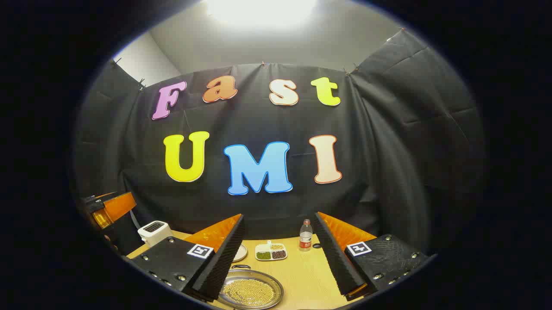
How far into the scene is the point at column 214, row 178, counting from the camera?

0.668 metres

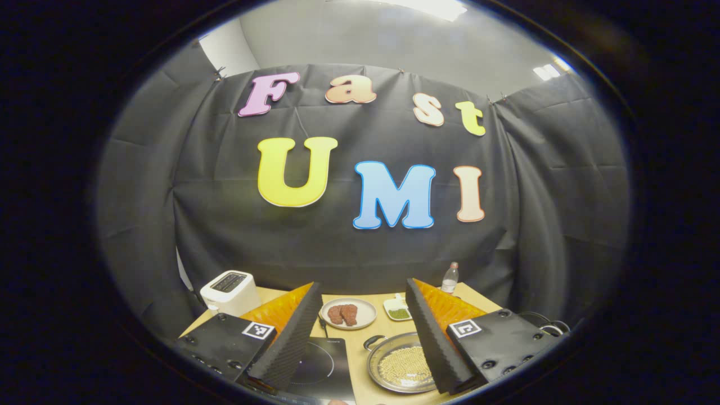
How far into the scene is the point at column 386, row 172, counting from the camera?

0.784 metres

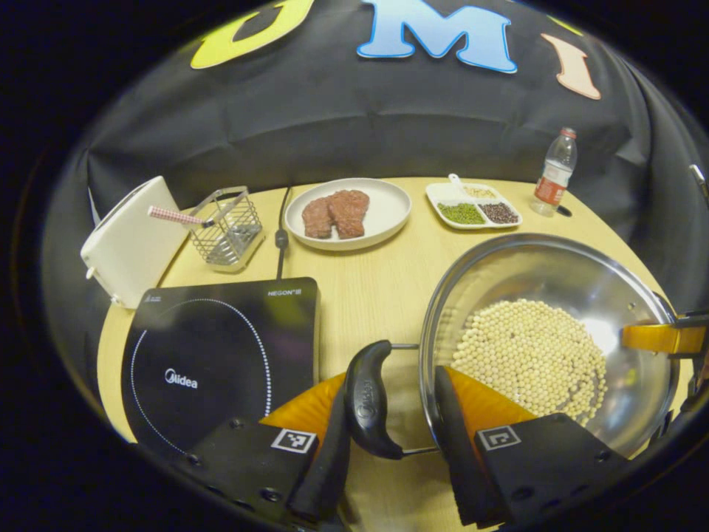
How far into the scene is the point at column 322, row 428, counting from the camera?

0.081 metres

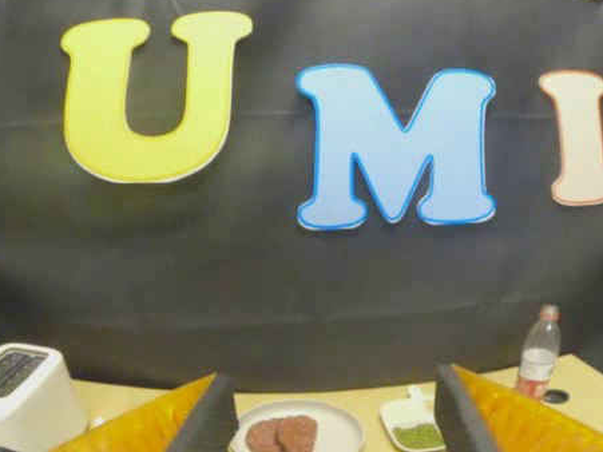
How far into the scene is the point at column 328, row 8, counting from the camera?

0.717 metres

